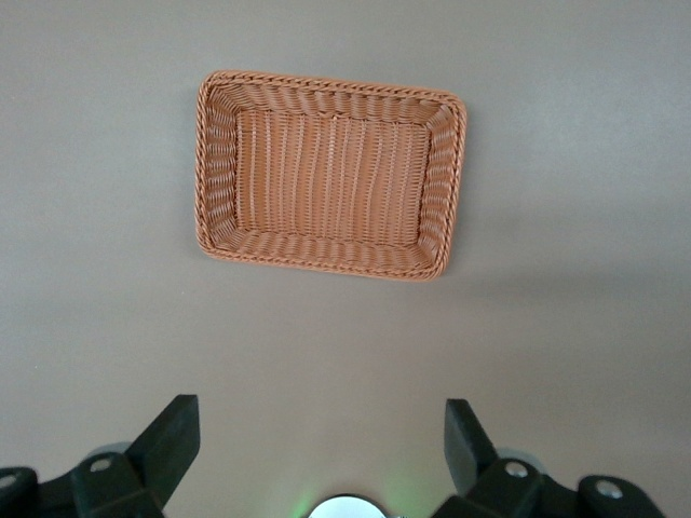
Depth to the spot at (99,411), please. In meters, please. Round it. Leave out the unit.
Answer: 0.70
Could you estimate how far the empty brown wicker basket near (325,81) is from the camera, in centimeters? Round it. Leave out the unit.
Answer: 52
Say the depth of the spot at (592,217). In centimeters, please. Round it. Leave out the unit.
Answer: 60
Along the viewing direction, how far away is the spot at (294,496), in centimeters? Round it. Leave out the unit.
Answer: 72
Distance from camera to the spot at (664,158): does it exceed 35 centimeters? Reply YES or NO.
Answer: YES
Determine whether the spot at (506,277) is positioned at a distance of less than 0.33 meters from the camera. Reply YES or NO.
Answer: NO
